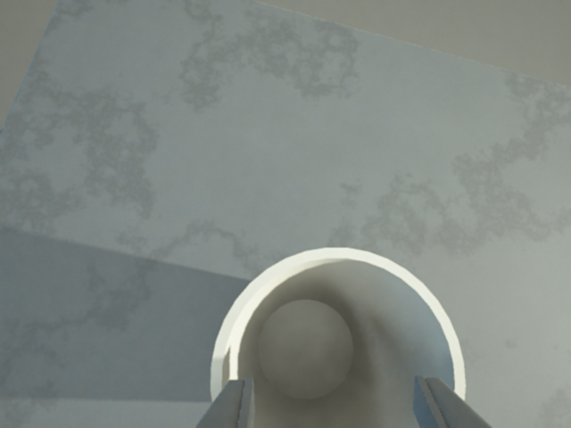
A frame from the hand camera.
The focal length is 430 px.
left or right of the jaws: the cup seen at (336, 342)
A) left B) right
B
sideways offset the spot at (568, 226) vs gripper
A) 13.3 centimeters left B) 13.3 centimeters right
B
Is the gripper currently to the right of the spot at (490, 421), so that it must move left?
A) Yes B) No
B
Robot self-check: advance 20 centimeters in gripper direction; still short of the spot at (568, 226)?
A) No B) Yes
A
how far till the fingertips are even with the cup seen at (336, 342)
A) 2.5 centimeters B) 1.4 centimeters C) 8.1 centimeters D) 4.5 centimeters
C
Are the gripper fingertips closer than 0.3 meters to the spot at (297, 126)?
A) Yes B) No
A
